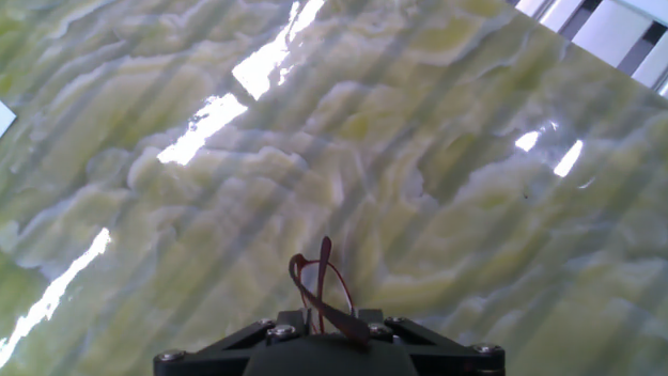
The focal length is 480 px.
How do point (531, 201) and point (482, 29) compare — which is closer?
point (531, 201)

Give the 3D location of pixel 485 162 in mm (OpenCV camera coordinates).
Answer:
(90, -15, 284)

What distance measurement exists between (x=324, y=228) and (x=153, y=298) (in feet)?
0.390

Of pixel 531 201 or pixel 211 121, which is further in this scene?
pixel 211 121

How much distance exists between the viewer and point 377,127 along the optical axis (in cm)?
30.1

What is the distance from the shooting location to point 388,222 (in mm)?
289

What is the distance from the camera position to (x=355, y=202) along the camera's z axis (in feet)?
0.968

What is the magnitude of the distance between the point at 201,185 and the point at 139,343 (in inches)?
4.16

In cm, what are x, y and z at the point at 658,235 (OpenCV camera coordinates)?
(17.5, 2.6, 25.9)

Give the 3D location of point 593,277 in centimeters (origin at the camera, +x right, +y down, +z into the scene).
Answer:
(14.1, 4.8, 26.2)

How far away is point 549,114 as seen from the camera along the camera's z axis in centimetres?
28.2

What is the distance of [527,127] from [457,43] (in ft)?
0.224

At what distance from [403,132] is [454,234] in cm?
6.9

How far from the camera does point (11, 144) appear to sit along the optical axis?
353 millimetres

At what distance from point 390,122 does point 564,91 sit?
10.3cm

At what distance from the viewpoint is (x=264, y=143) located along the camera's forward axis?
31.5cm

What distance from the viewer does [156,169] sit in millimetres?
327

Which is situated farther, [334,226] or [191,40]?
[191,40]

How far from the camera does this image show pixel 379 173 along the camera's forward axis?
0.970 ft

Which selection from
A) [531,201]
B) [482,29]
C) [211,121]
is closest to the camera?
[531,201]

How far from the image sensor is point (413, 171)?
0.292 metres

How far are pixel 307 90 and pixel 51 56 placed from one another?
0.199m

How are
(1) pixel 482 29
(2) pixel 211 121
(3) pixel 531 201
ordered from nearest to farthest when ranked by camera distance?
(3) pixel 531 201
(1) pixel 482 29
(2) pixel 211 121
